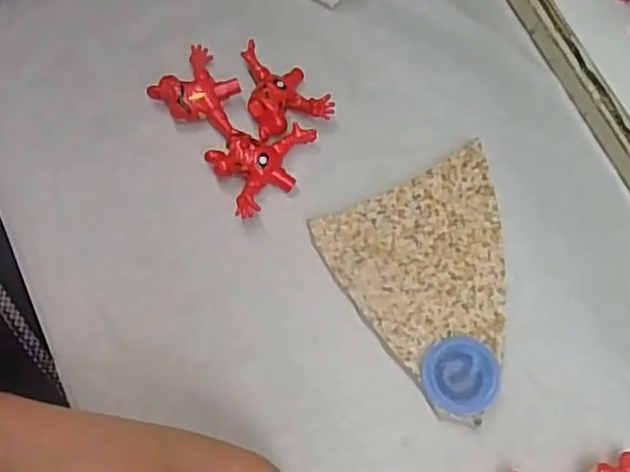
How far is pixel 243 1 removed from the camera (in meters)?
0.31

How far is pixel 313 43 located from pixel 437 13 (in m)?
0.06

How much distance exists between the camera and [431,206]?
27.3 cm

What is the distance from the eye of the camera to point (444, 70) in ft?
0.98

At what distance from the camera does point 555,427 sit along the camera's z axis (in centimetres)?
25.3

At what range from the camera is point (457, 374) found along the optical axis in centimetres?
25.0

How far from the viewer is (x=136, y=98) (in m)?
0.28

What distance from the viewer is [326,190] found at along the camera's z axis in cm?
27.8

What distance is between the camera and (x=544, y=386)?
257 mm

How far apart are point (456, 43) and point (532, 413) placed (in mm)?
172

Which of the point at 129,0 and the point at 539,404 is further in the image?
the point at 129,0

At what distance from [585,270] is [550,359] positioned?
0.142 feet

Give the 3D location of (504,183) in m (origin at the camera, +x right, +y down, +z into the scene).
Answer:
(0.083, -0.023, 0.279)

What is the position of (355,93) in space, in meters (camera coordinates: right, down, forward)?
(0.019, -0.066, 0.294)

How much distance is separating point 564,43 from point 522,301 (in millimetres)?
124

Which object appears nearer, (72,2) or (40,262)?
(40,262)

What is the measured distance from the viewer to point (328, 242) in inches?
10.41

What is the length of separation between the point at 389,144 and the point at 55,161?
0.474 ft

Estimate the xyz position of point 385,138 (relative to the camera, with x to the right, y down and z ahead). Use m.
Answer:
(0.032, -0.044, 0.287)

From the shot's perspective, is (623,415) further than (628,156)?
No

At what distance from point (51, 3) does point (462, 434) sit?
0.857 ft
